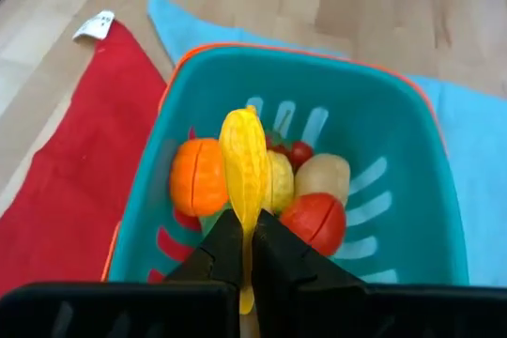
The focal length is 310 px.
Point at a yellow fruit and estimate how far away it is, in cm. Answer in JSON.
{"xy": [280, 186], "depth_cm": 22.0}
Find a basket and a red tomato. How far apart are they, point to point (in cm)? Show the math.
Basket: pixel (359, 109), depth ~ 22.7 cm
Red tomato: pixel (313, 217), depth ~ 19.2 cm
Offset in the image plane ~ 8.8 cm
Depth offset = 22.7 - 19.2 = 3.5 cm
Distance = sqrt(offset in the image plane**2 + depth offset**2) = sqrt(8.8**2 + 3.5**2) = 9.5 cm
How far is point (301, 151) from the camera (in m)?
0.255
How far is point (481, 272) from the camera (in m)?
0.234
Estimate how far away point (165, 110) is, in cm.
17.7
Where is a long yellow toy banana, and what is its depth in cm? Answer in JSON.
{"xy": [242, 140], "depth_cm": 9.6}
